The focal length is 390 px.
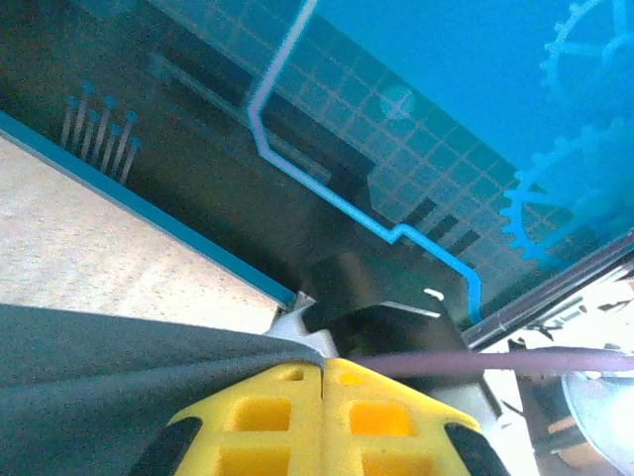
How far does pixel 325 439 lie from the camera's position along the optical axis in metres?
0.058

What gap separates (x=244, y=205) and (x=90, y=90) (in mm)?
283

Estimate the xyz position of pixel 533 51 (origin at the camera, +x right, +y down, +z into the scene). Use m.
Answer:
(0.240, -0.207, 0.424)

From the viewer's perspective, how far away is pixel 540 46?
1.375ft

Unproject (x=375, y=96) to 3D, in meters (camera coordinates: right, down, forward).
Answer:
(0.075, -0.179, 0.490)

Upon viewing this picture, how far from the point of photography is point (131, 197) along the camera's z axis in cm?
65.7

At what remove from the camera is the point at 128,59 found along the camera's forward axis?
0.530 metres

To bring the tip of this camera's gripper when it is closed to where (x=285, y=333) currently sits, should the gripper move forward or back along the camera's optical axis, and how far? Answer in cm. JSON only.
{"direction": "forward", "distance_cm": 6.4}

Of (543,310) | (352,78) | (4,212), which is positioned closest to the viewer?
(352,78)

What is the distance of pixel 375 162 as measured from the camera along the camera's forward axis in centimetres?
54.3

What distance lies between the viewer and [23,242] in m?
0.507

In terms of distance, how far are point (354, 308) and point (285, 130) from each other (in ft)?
1.427

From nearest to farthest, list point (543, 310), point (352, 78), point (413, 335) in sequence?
1. point (413, 335)
2. point (352, 78)
3. point (543, 310)

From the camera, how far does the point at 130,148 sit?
0.618 metres

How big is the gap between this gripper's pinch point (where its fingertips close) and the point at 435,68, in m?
0.453

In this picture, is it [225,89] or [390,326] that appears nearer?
[390,326]

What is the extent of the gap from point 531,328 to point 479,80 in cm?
39.3

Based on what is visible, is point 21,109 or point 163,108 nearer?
point 163,108

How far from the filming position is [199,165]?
608mm

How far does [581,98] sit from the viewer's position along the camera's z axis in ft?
1.447

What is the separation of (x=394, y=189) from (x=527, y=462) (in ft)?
2.134

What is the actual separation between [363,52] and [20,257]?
506mm

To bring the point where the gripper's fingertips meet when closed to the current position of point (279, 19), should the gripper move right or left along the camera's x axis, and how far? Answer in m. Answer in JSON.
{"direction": "left", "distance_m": 0.046}

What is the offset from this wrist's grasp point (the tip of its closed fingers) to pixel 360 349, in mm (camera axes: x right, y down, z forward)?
(22, 25, 111)

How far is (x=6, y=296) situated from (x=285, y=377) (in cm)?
52.8

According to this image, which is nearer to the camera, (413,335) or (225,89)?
(413,335)

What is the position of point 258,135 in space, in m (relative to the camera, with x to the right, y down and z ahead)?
(-0.085, -0.147, 0.557)
